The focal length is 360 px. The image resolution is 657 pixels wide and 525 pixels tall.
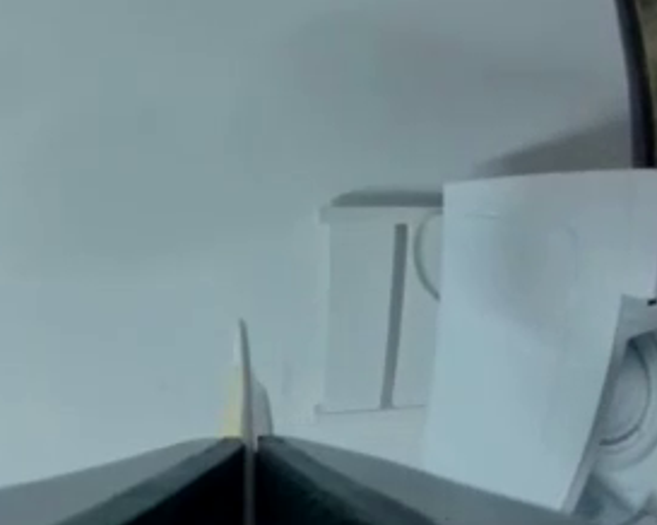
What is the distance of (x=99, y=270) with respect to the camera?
458 mm

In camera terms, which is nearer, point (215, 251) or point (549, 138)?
point (215, 251)

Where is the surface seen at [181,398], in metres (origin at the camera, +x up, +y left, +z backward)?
(-0.218, 0.224, -0.522)

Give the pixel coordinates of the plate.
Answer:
[241, 379]

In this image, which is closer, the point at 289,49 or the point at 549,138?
the point at 289,49

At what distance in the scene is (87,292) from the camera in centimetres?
45.8

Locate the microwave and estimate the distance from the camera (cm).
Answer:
(559,333), 33.0 cm

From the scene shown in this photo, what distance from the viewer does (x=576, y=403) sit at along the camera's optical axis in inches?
12.02

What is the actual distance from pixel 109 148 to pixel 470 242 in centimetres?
50.3

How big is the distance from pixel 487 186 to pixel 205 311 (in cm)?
41.0

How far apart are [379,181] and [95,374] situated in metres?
0.529

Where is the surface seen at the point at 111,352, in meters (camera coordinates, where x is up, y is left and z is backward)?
(-0.142, 0.324, -0.482)

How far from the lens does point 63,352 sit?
0.462m

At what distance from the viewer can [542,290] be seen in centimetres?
35.1

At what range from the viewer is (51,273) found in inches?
17.28

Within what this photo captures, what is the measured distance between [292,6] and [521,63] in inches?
15.53

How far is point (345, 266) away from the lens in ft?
1.734

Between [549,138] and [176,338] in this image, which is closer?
[176,338]

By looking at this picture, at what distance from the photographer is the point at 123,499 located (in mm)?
59
